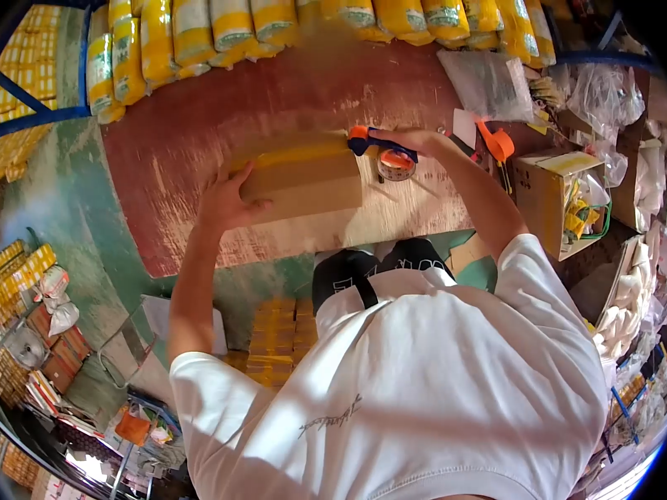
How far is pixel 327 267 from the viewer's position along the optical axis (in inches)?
28.50

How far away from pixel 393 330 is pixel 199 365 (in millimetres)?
282

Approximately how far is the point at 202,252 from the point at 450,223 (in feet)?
2.17

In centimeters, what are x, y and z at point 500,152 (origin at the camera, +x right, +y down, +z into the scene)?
(46.8, -27.2, 56.2)

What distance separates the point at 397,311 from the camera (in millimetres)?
367

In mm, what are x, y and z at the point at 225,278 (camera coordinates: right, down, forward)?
(-755, 201, 1676)

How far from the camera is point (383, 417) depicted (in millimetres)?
205

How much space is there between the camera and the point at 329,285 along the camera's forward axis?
0.65 meters

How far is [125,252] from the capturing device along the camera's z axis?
154.4cm

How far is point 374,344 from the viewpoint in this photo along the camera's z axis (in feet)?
1.05

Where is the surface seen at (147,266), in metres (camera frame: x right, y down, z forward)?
(-0.679, 0.056, 0.757)

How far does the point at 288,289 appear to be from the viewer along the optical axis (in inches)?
64.84

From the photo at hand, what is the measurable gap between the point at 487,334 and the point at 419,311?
0.11m

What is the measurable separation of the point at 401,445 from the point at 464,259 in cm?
156.9

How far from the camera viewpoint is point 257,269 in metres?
1.64

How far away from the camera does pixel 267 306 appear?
66.39 inches

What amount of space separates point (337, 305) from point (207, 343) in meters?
0.31

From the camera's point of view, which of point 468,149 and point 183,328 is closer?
point 183,328

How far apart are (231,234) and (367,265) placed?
0.41 meters
